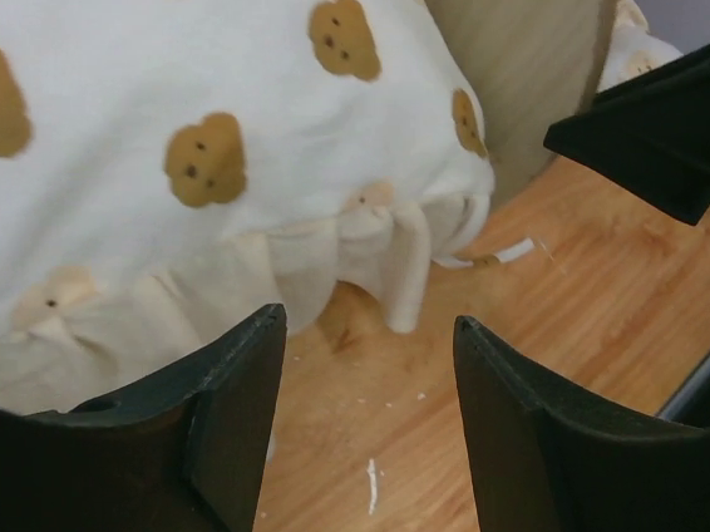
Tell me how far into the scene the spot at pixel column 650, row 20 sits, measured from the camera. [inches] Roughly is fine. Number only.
24
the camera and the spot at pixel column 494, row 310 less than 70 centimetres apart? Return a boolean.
True
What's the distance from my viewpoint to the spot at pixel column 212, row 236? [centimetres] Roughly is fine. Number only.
21
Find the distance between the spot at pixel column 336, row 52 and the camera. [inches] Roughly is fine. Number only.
8
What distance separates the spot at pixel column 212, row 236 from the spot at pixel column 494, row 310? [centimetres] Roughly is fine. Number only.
27
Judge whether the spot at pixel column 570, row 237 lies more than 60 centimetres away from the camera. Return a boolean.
False
